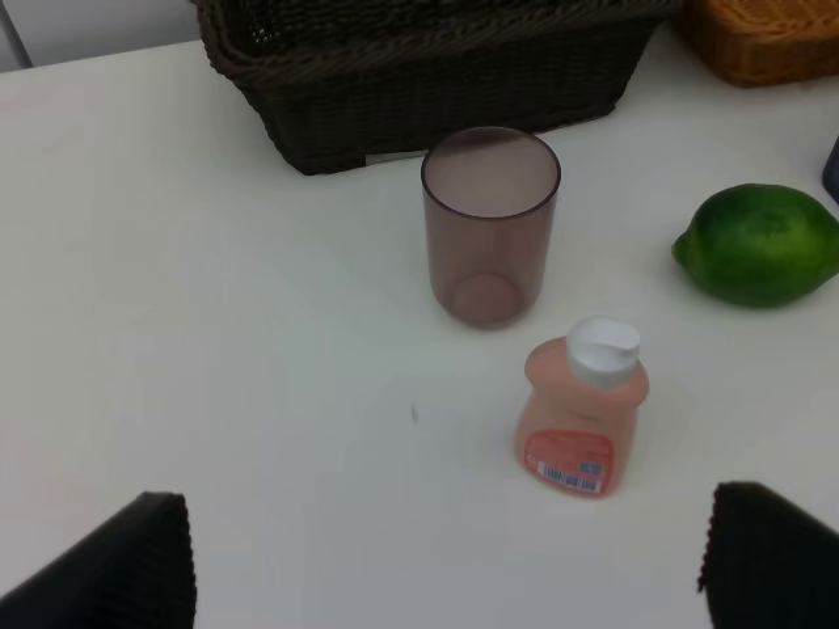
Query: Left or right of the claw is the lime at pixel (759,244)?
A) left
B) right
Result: B
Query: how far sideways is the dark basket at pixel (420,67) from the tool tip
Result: 0.5 centimetres left
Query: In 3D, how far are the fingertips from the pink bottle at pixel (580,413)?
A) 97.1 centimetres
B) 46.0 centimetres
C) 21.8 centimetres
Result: C
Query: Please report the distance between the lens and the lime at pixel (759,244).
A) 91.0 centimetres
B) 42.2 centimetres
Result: B
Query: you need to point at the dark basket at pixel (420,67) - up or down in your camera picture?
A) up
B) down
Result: A
